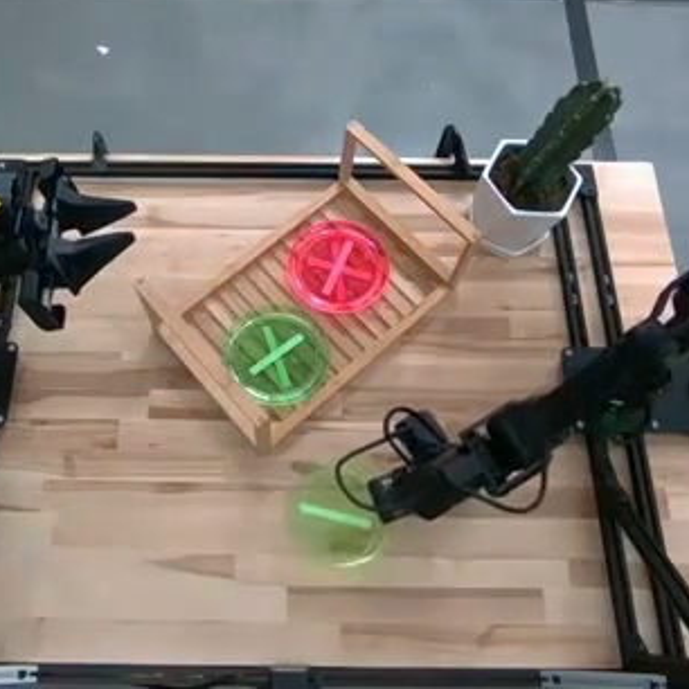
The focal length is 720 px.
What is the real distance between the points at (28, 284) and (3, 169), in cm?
11.6
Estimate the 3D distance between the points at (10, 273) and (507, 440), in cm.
55.0
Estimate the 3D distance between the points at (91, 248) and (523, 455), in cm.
50.4
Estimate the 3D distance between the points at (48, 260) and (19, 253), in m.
0.041
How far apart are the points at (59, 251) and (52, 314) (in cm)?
5.8
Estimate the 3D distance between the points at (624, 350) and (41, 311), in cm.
54.3
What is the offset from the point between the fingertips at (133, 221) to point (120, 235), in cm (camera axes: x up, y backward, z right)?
-1.4, 1.7, -0.9
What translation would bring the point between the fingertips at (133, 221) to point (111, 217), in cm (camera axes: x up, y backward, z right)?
0.6, -2.1, -2.6
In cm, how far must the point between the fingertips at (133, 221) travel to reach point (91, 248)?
4.9
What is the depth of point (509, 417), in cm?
78.6
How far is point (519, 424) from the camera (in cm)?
77.9
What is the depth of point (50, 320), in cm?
63.5
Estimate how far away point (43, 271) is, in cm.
64.4
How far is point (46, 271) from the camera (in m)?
0.645
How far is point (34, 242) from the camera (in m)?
0.685
